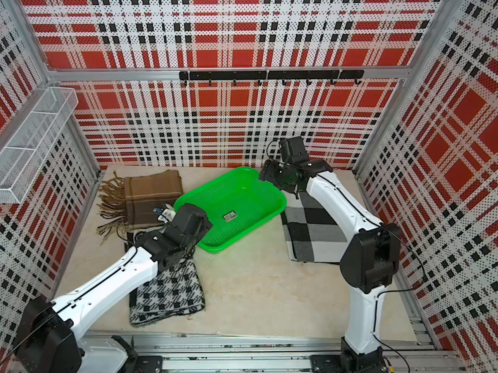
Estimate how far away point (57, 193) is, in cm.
100.1
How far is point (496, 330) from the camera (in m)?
0.669
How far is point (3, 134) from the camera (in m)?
0.736
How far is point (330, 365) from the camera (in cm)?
75.0
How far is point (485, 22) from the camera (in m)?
0.688
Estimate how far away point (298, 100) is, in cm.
102.4
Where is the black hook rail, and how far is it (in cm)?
(334, 76), 90.5 cm
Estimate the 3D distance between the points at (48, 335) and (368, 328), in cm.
61.6
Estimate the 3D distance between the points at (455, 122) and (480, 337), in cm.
57.1
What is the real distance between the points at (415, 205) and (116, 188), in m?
1.116
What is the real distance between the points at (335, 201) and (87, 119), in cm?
94.3
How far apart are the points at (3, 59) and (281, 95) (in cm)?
85.4
